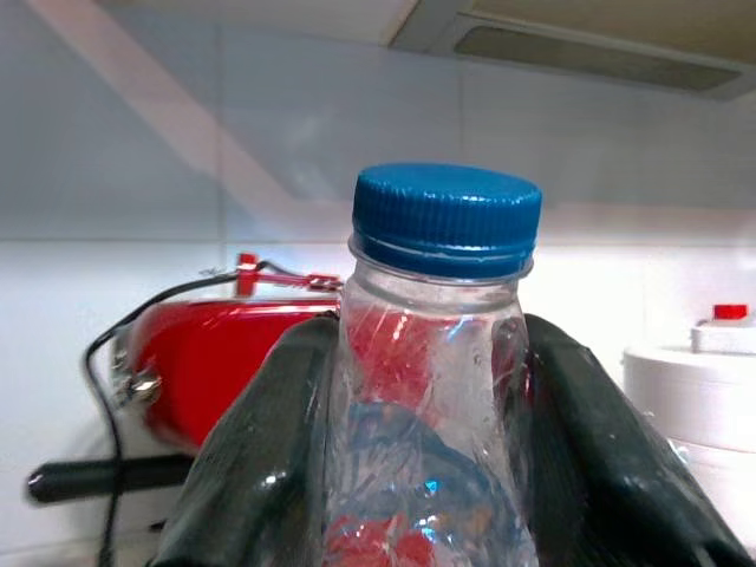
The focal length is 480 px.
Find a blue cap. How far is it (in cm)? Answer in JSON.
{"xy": [448, 217], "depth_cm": 6.5}
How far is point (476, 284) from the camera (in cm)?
7.1
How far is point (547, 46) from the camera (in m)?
0.562
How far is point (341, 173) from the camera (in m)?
0.520
